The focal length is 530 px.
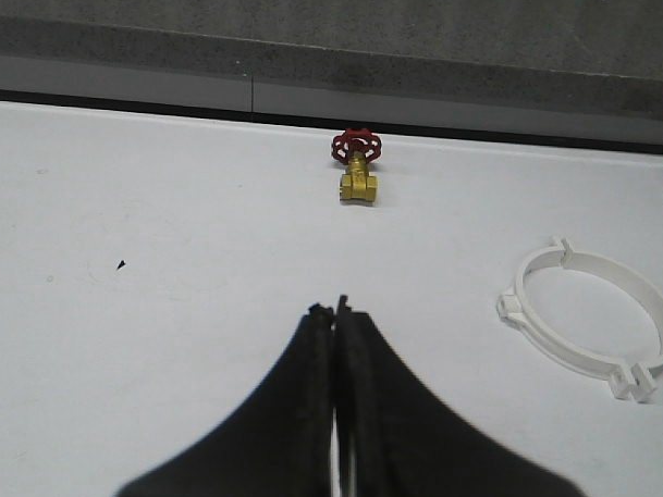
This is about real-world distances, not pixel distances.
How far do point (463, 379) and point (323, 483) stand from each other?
346mm

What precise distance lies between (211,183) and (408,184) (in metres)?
0.201

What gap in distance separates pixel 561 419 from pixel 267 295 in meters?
0.232

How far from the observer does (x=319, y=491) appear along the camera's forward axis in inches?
2.54

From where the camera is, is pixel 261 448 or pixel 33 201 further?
pixel 33 201

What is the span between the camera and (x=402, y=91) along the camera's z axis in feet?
1.919

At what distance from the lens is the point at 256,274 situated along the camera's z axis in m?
0.444

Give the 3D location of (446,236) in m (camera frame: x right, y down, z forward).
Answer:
(0.109, -0.011, 0.505)

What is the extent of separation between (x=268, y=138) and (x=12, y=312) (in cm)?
30.3

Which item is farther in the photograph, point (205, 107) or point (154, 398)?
point (205, 107)

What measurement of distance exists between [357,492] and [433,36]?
545mm

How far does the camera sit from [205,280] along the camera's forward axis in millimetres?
434

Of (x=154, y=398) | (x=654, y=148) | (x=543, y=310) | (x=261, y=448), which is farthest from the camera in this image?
(x=654, y=148)

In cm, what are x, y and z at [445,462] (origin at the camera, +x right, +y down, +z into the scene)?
(1.4, 2.6, 6.6)

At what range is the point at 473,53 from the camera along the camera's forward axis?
56.2 centimetres

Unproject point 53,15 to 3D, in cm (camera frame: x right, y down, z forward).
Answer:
(-27.4, -23.0, 52.2)

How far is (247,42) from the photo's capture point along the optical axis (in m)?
0.541

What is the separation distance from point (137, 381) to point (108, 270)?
0.355ft

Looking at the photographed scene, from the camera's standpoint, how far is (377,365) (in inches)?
3.82

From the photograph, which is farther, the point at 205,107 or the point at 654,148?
the point at 654,148

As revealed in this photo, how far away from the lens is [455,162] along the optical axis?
59.3 centimetres

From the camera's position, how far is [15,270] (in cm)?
42.0

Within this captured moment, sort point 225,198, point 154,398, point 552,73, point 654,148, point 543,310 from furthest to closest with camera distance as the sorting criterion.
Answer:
1. point 654,148
2. point 552,73
3. point 225,198
4. point 543,310
5. point 154,398
